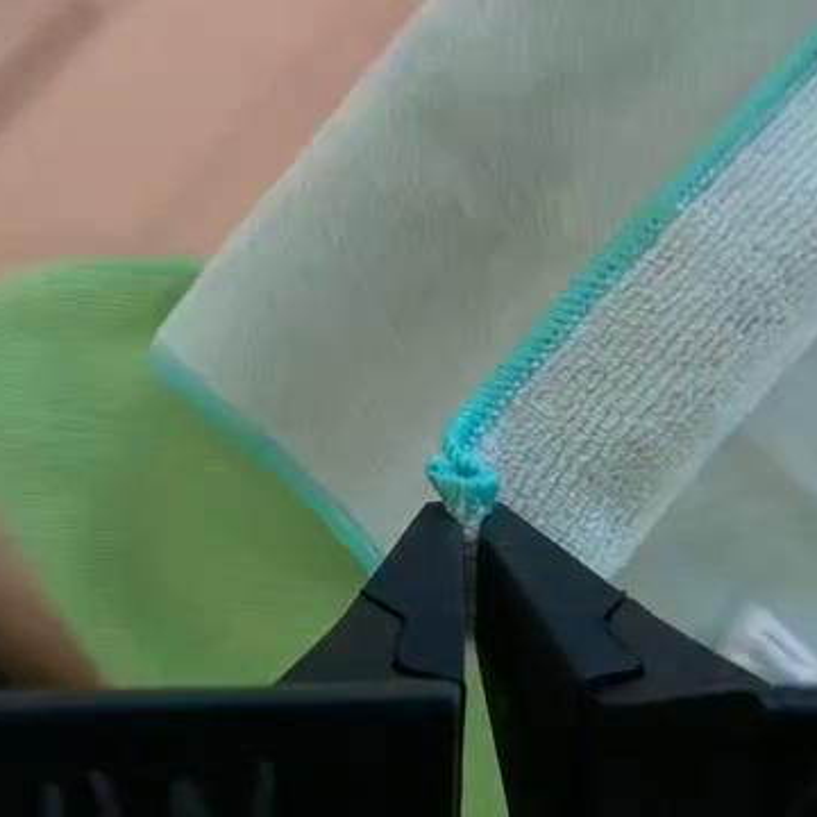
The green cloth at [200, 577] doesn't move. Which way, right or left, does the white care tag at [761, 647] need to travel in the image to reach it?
left

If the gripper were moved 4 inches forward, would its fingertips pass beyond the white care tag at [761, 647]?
yes

